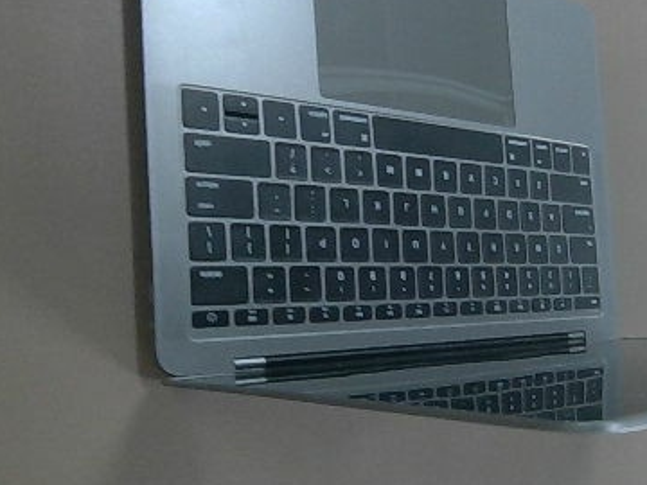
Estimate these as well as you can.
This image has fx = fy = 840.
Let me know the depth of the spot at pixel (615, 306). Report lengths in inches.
20.7 in

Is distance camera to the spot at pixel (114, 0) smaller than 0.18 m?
no

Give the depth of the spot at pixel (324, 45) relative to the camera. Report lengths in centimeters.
40.3 cm

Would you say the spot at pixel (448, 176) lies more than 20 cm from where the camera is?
yes

